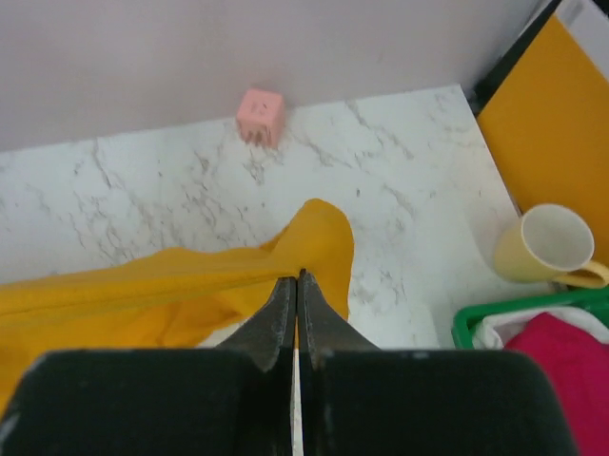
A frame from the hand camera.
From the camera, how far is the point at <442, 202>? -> About 55 centimeters.
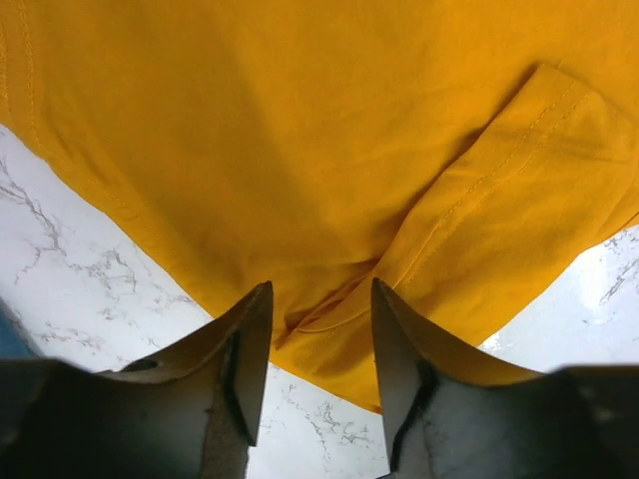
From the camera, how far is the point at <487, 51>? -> About 13 centimeters.
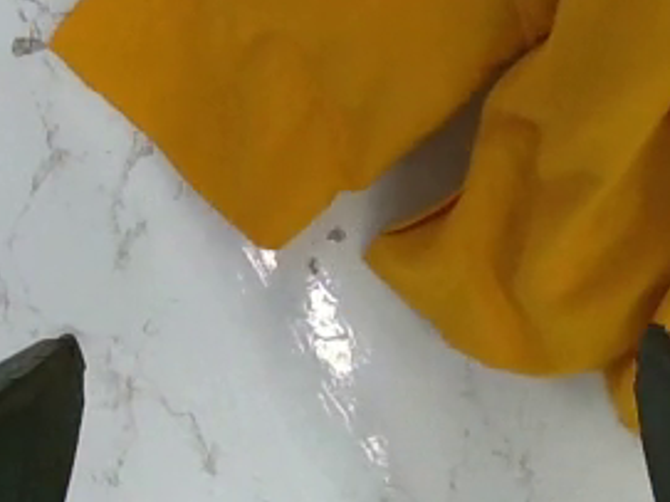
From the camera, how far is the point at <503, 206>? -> About 25 centimeters.
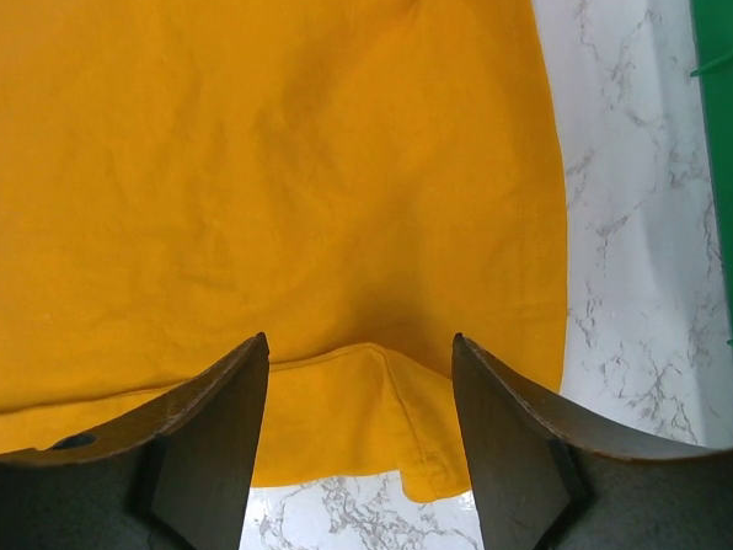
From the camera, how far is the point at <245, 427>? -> About 12 centimeters.
